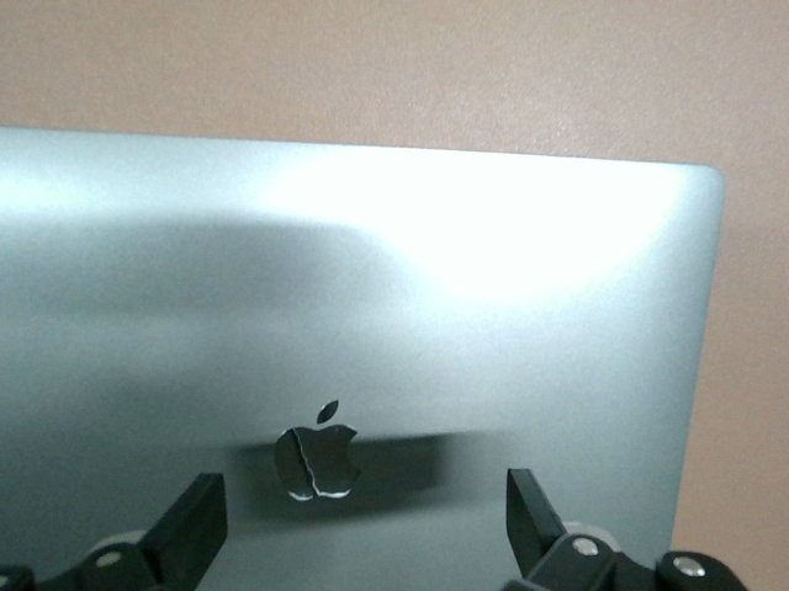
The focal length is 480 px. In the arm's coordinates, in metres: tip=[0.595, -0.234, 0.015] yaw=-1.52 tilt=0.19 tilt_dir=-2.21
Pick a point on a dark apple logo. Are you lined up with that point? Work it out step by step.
Dark apple logo: at (318, 448)
Going straight down, the gripper lands at: (365, 461)
Offset right in the picture ~ -0.017 m
Offset up in the picture ~ 0.007 m
Picture right, in the arm's axes = (cos(yaw), sin(yaw)) = (cos(-1.52), sin(-1.52)) = (0.051, -0.999)
Picture up, in the arm's axes = (-sin(yaw), cos(yaw)) = (0.999, 0.051)
Move = offset right * picture right + offset up * picture up = -0.017 * (0.051, -0.999) + 0.007 * (0.999, 0.051) = (0.006, 0.017) m
New position = tip + move = (0.595, -0.234) + (0.006, 0.017) = (0.601, -0.217) m
Distance to move = sqrt(0.006**2 + 0.017**2) = 0.018 m
Lined up (within 0.02 m)? 0.018 < 0.02, so yes
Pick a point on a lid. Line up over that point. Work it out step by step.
Lid: at (370, 285)
Going straight down, the gripper lands at: (365, 461)
Offset right in the picture ~ 0.004 m
Offset up in the picture ~ 0.066 m
Picture right, in the arm's axes = (cos(yaw), sin(yaw)) = (cos(-1.52), sin(-1.52)) = (0.051, -0.999)
Picture up, in the arm's axes = (-sin(yaw), cos(yaw)) = (0.999, 0.051)
Move = offset right * picture right + offset up * picture up = 0.004 * (0.051, -0.999) + 0.066 * (0.999, 0.051) = (0.066, -0.001) m
New position = tip + move = (0.595, -0.234) + (0.066, -0.001) = (0.661, -0.235) m
Distance to move = sqrt(0.066**2 + (-0.001)**2) = 0.066 m
Lined up to begin with (within 0.02 m)? 0.066 >= 0.02, so no
